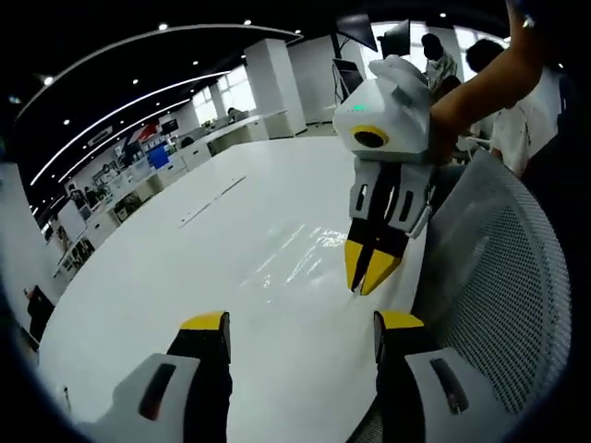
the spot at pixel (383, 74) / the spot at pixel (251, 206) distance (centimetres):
43
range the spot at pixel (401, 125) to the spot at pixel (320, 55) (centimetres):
552
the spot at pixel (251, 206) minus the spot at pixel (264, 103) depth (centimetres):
-370
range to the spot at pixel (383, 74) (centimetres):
10
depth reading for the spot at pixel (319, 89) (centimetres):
431
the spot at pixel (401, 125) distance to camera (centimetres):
10
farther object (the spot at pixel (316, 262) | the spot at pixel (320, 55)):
spot at pixel (320, 55)
